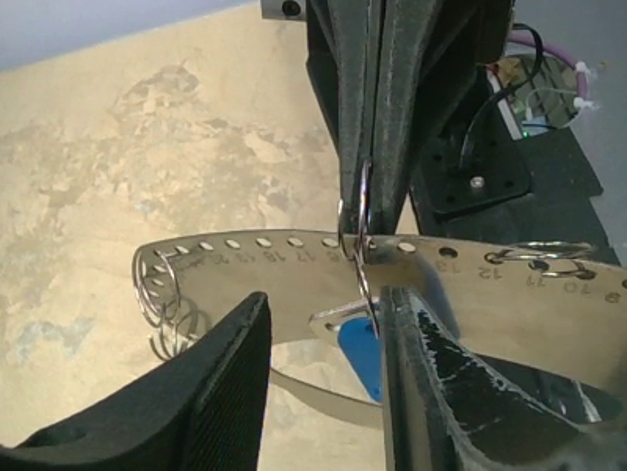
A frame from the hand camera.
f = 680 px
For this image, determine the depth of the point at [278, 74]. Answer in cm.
60.2 centimeters
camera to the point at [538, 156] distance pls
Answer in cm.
45.9 centimeters
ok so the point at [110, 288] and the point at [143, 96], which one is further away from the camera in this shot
the point at [143, 96]
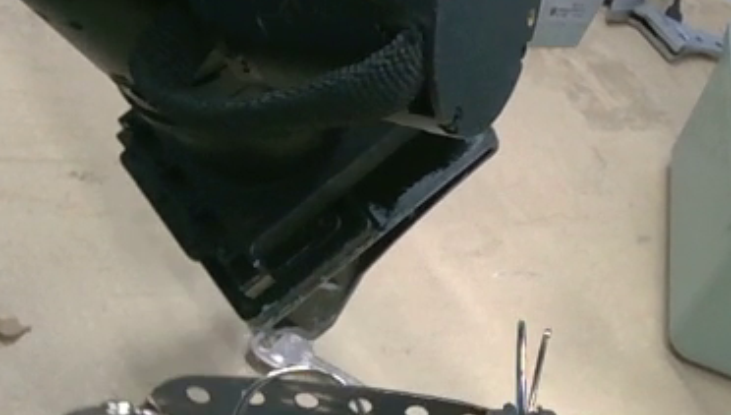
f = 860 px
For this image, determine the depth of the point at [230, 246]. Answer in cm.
26.8 centimeters
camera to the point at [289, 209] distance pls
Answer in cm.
26.2 centimeters
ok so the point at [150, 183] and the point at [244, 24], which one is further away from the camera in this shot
the point at [150, 183]
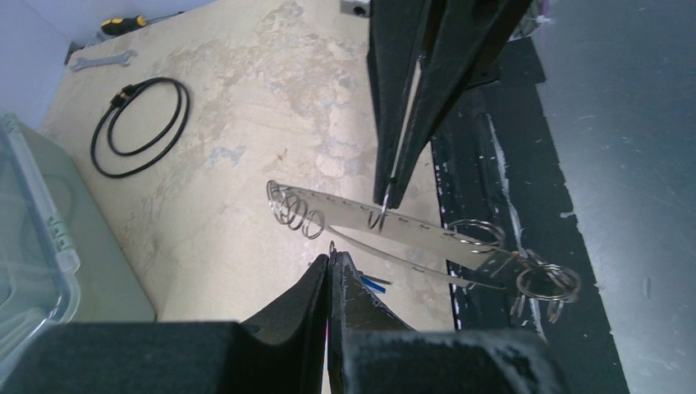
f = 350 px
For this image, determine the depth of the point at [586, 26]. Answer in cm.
36.7 centimeters
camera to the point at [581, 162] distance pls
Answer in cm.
31.4 centimeters
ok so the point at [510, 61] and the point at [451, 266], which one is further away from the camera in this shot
the point at [510, 61]
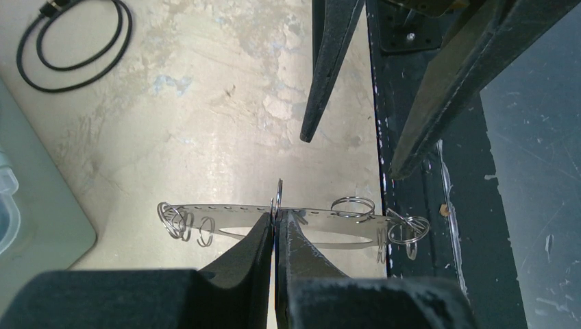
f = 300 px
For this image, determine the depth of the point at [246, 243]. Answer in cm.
10.0 centimeters
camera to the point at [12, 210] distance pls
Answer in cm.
23.7 centimeters
